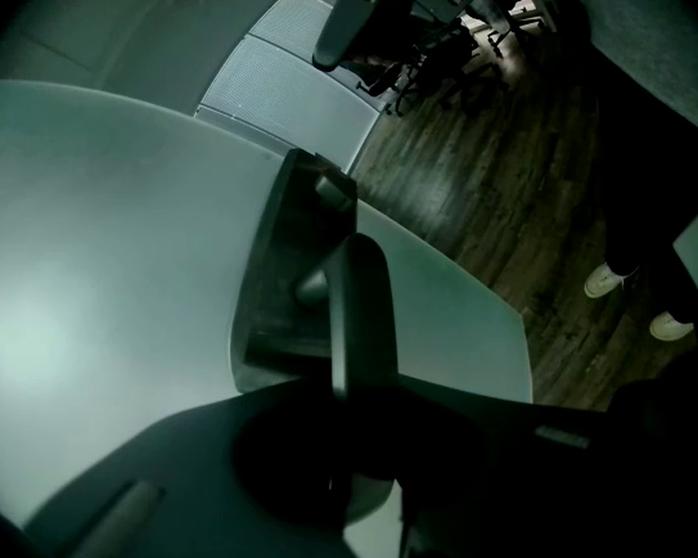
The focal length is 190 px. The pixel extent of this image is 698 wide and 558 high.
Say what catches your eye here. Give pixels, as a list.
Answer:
- bar [363,309]

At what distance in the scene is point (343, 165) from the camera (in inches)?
103.13

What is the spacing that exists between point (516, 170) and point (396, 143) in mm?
1457

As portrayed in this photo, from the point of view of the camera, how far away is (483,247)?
3.041 ft

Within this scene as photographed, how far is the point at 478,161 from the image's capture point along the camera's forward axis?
1.027 meters

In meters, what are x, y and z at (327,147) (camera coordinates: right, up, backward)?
(-0.317, 1.848, -2.408)

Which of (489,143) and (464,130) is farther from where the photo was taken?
(464,130)

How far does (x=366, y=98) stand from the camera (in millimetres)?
2108

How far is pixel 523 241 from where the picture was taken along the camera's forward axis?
75.2cm

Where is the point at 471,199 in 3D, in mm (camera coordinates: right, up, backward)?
(763, 499, -1042)

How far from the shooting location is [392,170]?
5.975ft

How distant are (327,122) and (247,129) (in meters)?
1.053

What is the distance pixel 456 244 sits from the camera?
1075mm

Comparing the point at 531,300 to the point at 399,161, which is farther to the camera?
the point at 399,161

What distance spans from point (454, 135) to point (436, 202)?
64.4cm

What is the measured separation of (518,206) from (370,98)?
2.559 m

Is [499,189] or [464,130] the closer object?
[499,189]

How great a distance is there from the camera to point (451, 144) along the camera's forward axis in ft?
4.077
